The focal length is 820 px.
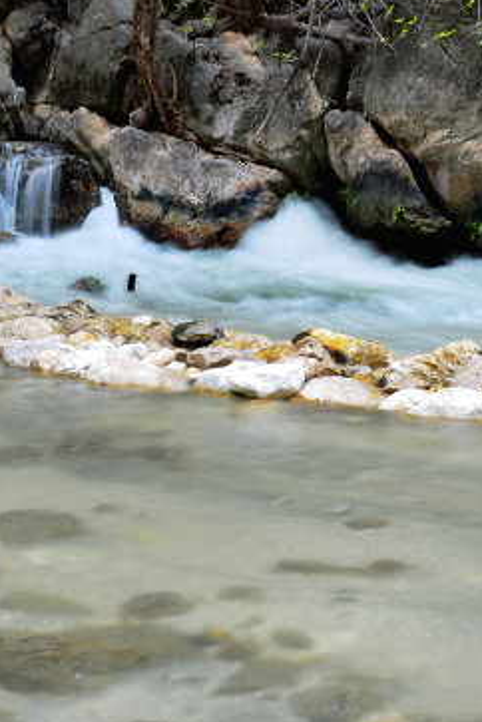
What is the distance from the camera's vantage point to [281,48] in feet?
42.5

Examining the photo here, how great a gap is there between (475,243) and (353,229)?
5.75 ft

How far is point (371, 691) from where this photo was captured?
1.98m

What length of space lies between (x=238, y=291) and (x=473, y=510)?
6697mm

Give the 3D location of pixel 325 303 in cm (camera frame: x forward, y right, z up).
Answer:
(926, 96, 64)

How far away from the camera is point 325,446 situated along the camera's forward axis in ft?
14.4

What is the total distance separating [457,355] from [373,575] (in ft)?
11.8

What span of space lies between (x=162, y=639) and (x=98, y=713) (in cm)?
38

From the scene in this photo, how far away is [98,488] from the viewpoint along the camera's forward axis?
3.58 meters

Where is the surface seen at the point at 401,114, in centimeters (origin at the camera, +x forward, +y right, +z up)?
(1046, 203, 309)

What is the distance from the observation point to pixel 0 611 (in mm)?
2390

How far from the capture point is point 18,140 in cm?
1474

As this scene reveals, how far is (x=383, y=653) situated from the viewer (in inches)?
85.3

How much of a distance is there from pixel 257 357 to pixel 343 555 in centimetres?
359

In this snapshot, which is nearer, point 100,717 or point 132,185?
point 100,717

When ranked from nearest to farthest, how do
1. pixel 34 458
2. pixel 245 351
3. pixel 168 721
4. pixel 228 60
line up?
pixel 168 721 → pixel 34 458 → pixel 245 351 → pixel 228 60

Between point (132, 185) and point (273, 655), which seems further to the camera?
point (132, 185)

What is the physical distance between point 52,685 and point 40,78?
16022mm

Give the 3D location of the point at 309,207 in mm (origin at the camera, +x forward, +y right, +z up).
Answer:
(11686, 979, 2144)

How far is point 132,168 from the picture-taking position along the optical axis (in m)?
12.0

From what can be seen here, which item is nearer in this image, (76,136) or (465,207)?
(465,207)

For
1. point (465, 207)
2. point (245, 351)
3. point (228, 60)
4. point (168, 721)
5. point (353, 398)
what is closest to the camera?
point (168, 721)

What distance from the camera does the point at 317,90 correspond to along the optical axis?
11658 mm
